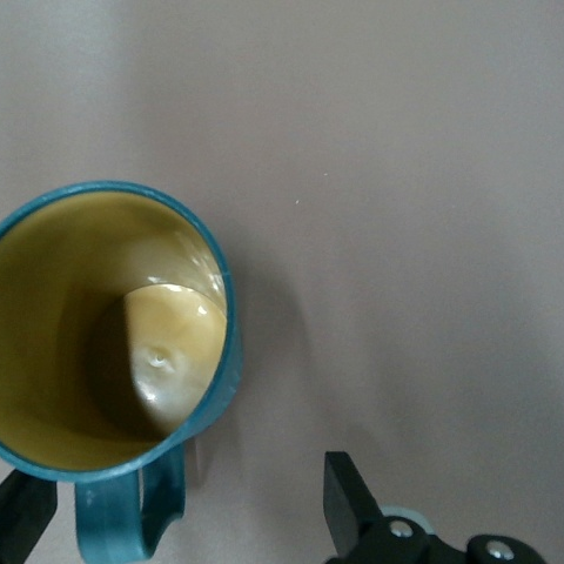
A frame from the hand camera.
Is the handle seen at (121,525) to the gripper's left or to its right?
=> Confirmed: left.
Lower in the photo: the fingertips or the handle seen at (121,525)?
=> In the photo, the handle seen at (121,525) appears lower than the fingertips.
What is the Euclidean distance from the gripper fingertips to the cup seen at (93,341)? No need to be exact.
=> I estimate 7 centimeters.
